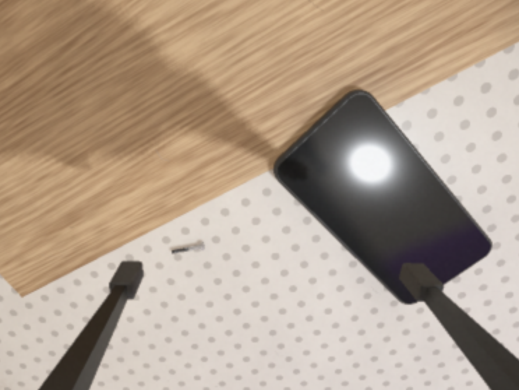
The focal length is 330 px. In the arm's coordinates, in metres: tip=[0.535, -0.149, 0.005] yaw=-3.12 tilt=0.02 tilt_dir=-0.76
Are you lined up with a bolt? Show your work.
Bolt: pixel (191, 248)
Spot straight below the gripper: (259, 195)
Error right in the picture ≈ -0.044 m
Error up in the picture ≈ -0.036 m
Picture right, in the arm's axes = (cos(yaw), sin(yaw)) = (cos(-3.12), sin(-3.12)) = (-1.000, -0.022)
Picture up, in the arm's axes = (-sin(yaw), cos(yaw)) = (0.022, -1.000)
Move = error right × picture right + error up × picture up = -0.044 × (-1.000, -0.022) + (-0.036) × (0.022, -1.000) = (0.043, 0.037) m
New position = tip + move = (0.535, -0.149) + (0.043, 0.037) = (0.578, -0.112) m
Distance to move = √(0.043² + 0.037²) = 0.057 m
Lined up (within 0.02 m)? 0.057 ≥ 0.02, so no
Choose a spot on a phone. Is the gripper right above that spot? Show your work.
Phone: pixel (380, 195)
Spot straight below the gripper: (259, 195)
Error right in the picture ≈ 0.072 m
Error up in the picture ≈ 0.006 m
Picture right, in the arm's axes = (cos(yaw), sin(yaw)) = (cos(-3.12), sin(-3.12)) = (-1.000, -0.022)
Picture up, in the arm's axes = (-sin(yaw), cos(yaw)) = (0.022, -1.000)
Move = error right × picture right + error up × picture up = 0.072 × (-1.000, -0.022) + 0.006 × (0.022, -1.000) = (-0.072, -0.008) m
New position = tip + move = (0.535, -0.149) + (-0.072, -0.008) = (0.463, -0.157) m
Distance to move = √((-0.072)² + (-0.008)²) = 0.072 m
Lined up (within 0.02 m)? 0.072 ≥ 0.02, so no
